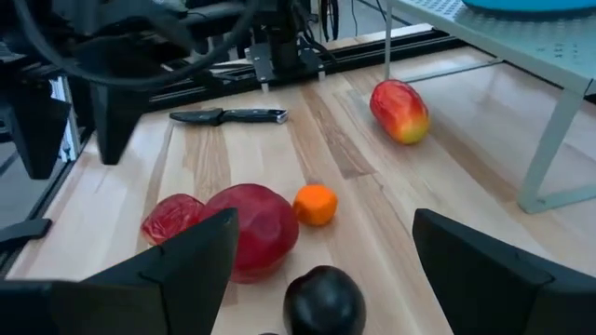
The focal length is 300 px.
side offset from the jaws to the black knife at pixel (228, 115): 12.3 centimeters left
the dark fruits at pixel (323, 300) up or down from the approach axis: down
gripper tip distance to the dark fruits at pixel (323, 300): 11.2 centimeters
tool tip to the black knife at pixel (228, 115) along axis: 38.2 centimeters
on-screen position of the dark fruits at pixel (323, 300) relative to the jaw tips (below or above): below
